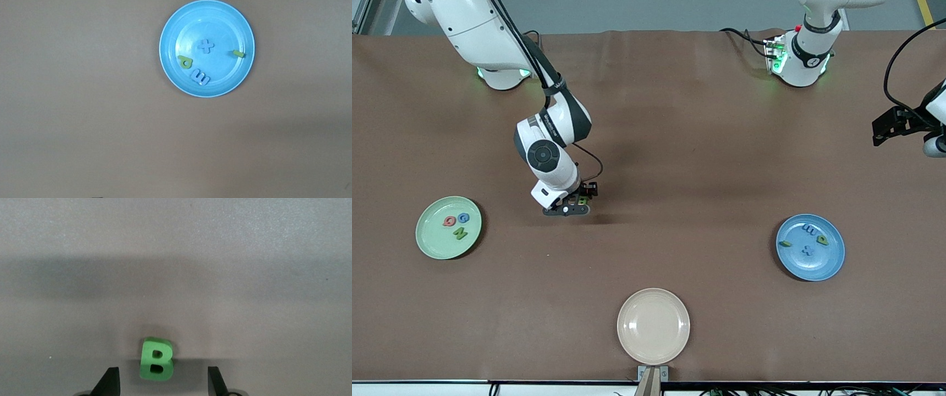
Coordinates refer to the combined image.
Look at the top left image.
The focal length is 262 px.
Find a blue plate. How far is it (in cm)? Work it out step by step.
Pixel: (175, 25)
Endpoints: (159, 48), (254, 48)
Size in pixels = 254 - 159 = 95 px
True size ≈ 20.1 cm
Distance from the camera = focal length × true size / size in pixels = 262 × 20.1 / 95 = 55.4 cm
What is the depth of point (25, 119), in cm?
62.3
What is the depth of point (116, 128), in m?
0.615
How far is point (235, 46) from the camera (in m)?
0.558
